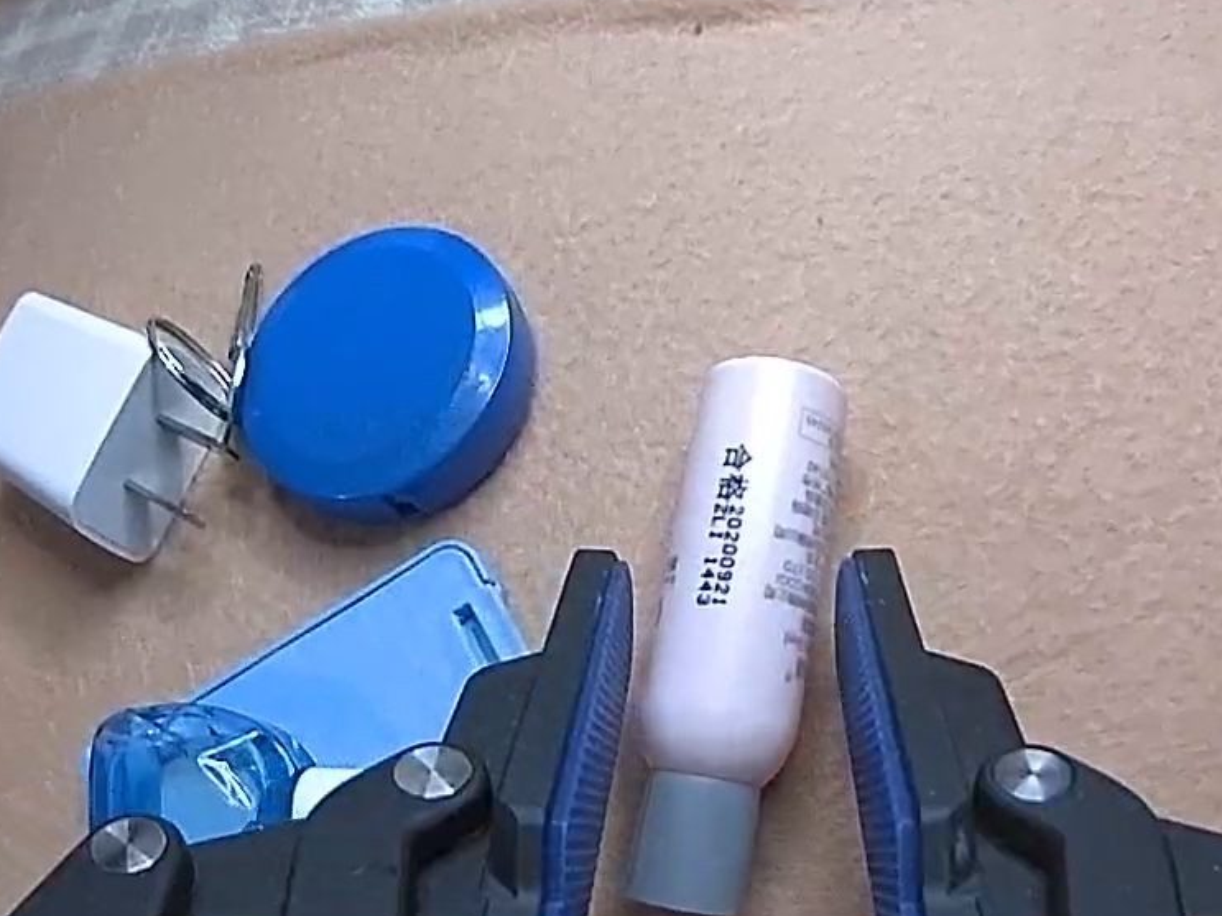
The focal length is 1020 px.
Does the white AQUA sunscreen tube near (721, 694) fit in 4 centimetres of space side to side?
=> Yep.
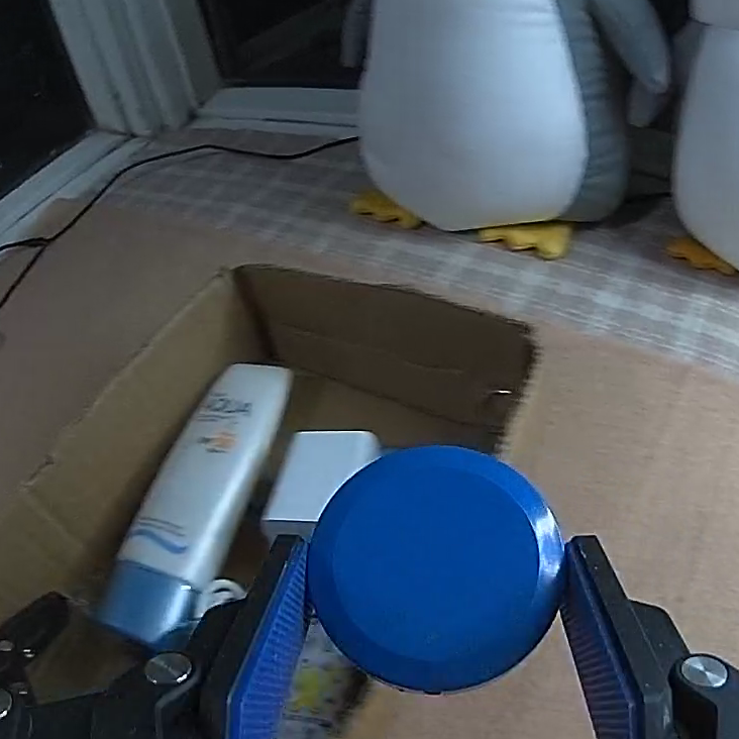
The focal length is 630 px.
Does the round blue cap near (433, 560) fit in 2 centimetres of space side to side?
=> Nope.
